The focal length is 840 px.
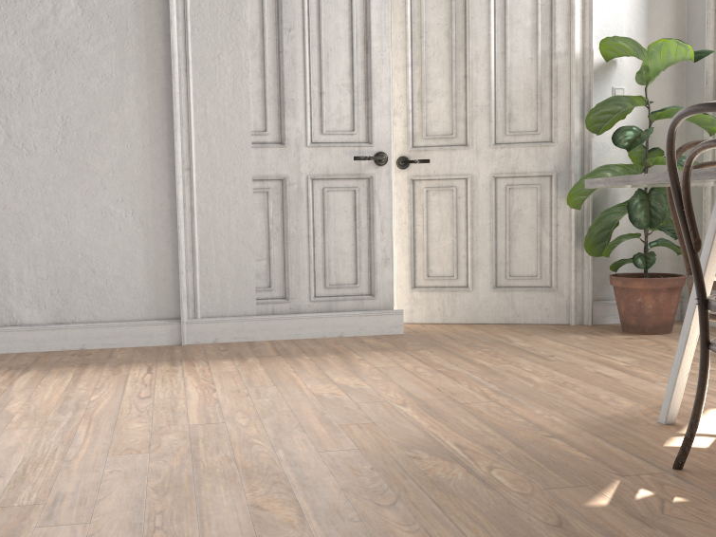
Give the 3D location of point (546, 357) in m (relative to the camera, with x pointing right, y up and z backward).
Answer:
(0.87, -0.41, -3.94)

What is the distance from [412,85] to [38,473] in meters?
3.54

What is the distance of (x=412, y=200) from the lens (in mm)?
5164

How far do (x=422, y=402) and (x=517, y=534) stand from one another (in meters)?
1.26

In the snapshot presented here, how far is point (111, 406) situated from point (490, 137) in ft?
9.56

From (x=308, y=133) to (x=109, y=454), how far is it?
2.60 m

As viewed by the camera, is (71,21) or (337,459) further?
(71,21)

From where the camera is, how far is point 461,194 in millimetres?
5115

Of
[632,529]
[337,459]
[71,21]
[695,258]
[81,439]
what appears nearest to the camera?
[632,529]

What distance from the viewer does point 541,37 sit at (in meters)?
4.97

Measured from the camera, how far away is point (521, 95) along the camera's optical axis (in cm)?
502

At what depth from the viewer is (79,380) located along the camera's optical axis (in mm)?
3529

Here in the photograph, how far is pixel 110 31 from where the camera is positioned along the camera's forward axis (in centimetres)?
435

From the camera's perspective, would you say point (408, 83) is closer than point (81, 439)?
No

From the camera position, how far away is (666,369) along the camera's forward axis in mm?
3597

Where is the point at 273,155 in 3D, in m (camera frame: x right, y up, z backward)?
(-0.46, 0.62, -4.60)

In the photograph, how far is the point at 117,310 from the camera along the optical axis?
4.44 m

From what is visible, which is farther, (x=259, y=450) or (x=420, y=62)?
(x=420, y=62)

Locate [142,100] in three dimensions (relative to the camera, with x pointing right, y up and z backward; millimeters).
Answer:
(-1135, 887, -4408)

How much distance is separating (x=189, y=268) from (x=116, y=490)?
2.49 metres

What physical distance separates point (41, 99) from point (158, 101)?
60 centimetres

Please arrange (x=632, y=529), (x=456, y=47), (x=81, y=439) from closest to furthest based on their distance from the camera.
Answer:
(x=632, y=529) < (x=81, y=439) < (x=456, y=47)

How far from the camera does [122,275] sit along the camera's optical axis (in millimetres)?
4435
